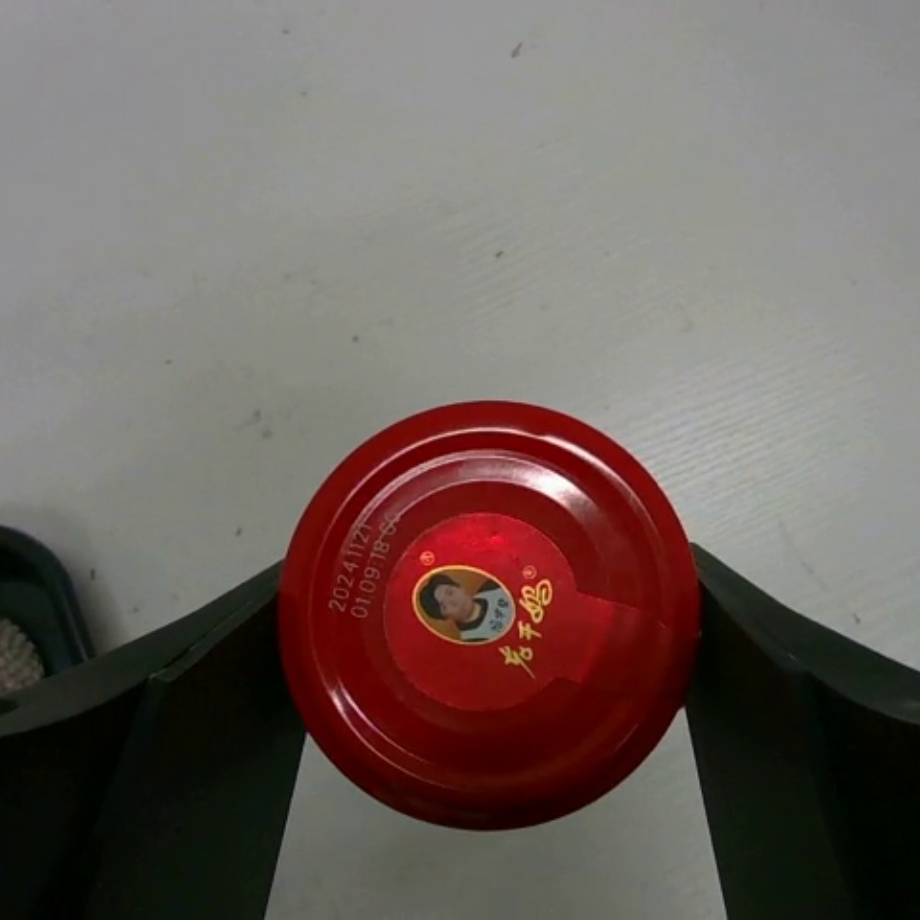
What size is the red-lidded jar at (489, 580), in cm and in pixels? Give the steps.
Real span ≈ 6.1 cm
Endpoints: (489, 403), (489, 827)
Span in pixels = 827 - 403 = 424 px
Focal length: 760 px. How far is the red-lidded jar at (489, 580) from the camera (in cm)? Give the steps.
Distance from the camera = focal length · real span / span in pixels = 760 · 6.1 / 424 = 10.9 cm
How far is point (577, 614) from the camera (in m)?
0.11
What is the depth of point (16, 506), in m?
0.27
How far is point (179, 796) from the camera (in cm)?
8.6
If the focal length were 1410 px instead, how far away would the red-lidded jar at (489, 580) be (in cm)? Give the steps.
Distance from the camera = focal length · real span / span in pixels = 1410 · 6.1 / 424 = 20.3 cm
